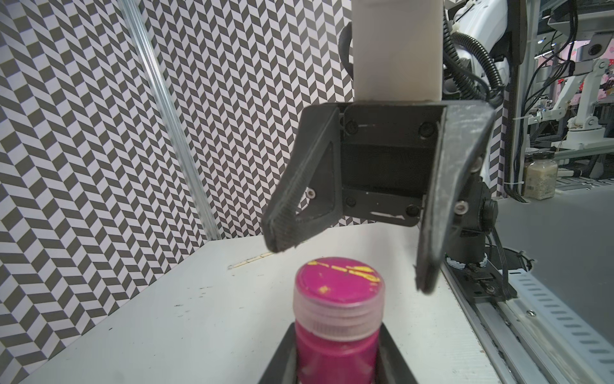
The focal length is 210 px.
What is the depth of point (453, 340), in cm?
27.7
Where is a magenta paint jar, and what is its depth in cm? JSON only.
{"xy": [337, 284], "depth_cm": 7.2}
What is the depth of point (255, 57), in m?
0.600
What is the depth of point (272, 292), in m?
0.423
